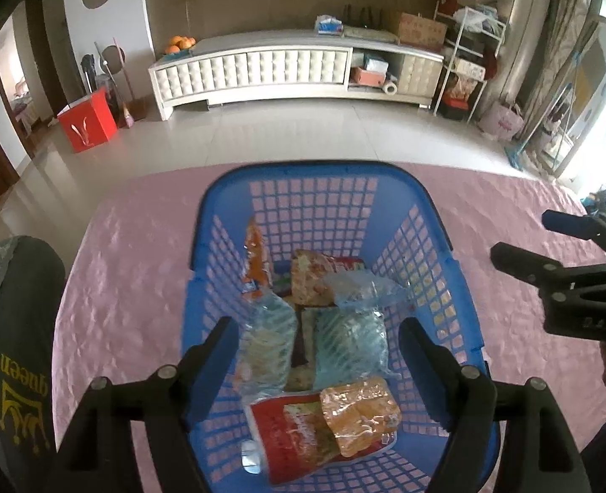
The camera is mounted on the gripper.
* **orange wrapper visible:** yes
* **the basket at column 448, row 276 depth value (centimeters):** 15.5
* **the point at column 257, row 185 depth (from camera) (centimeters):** 20.7
